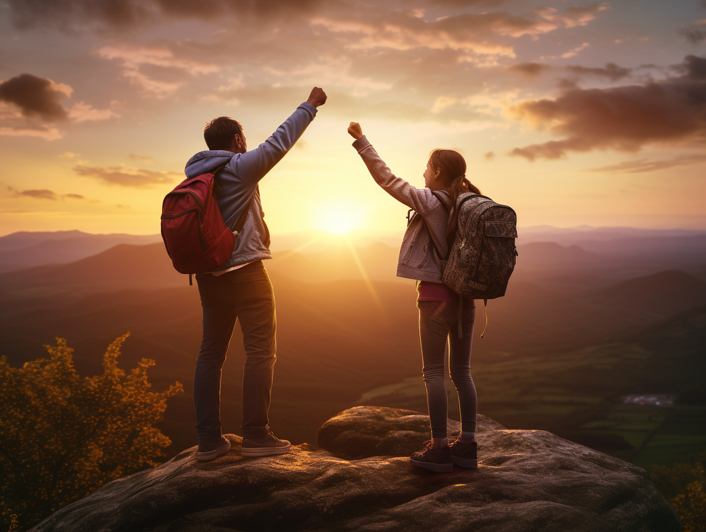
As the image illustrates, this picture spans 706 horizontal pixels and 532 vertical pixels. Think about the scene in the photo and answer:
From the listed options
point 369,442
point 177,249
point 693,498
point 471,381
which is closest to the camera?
point 177,249

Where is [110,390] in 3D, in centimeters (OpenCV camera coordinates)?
(-1807, 926, 3139)

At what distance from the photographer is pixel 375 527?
3.98 meters

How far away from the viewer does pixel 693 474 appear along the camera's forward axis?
2657 inches

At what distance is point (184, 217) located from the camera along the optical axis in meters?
3.86

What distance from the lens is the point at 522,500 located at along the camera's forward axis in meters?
4.43

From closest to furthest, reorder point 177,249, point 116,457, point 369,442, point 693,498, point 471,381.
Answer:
point 177,249
point 471,381
point 369,442
point 116,457
point 693,498

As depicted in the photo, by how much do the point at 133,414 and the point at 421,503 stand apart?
3316cm

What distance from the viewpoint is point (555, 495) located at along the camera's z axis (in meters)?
4.71

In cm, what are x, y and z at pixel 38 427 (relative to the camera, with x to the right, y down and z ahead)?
(-2148, 1106, 2875)

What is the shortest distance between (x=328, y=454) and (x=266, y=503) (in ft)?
8.51

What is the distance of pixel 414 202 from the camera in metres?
4.33

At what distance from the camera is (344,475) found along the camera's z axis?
4957 millimetres

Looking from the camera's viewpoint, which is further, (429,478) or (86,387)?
(86,387)

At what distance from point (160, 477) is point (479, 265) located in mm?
4530

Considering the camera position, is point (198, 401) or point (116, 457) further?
point (116, 457)

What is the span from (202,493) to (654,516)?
4.97 m

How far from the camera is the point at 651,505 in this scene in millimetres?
4820

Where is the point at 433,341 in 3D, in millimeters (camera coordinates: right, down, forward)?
(840, 786, 4391)

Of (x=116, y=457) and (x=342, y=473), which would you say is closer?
(x=342, y=473)

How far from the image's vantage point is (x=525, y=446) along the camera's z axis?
668 cm

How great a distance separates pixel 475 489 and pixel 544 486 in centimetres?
100

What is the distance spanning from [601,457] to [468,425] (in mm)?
3524
